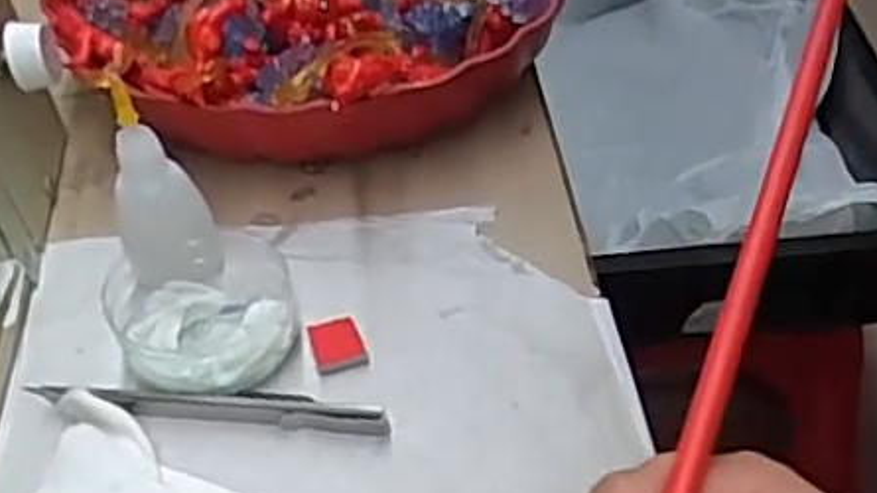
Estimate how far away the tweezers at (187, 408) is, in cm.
38.7
